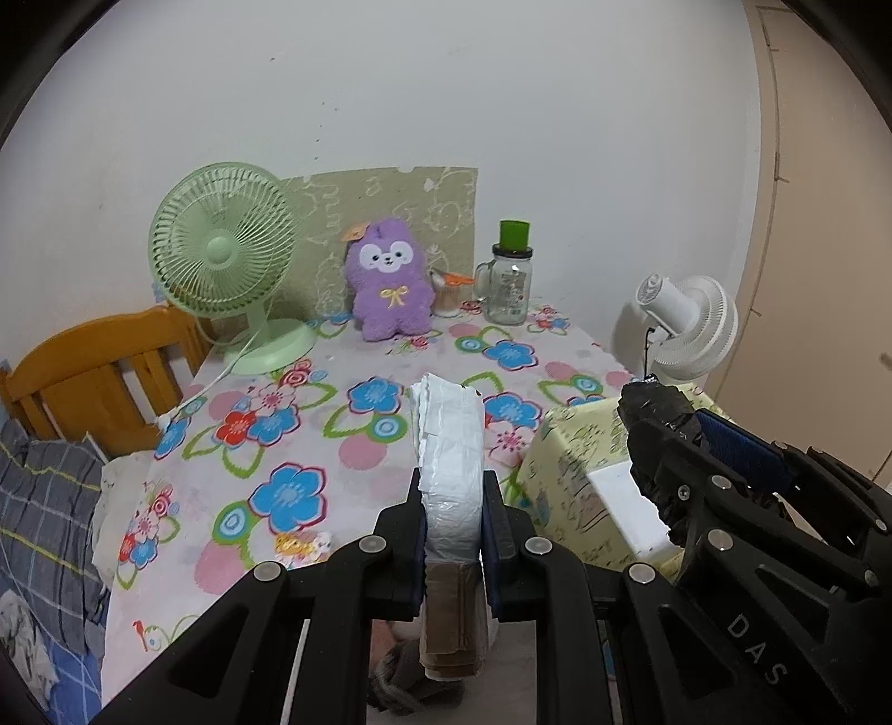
Imagine walking toward the camera from a point far beyond both objects along its line of sight. Which would you reach second, the green desk fan or the purple plush toy? the green desk fan
Suppose a light puff of air blows the green desk fan slightly toward the camera's left. Do the green desk fan and the purple plush toy end up closer together or further apart? further apart
Horizontally speaking, is the green desk fan between the purple plush toy and the left edge of the image? yes
If the rule is 'grab the green desk fan unless it is farther from the camera than the purple plush toy', should the green desk fan be grabbed? yes
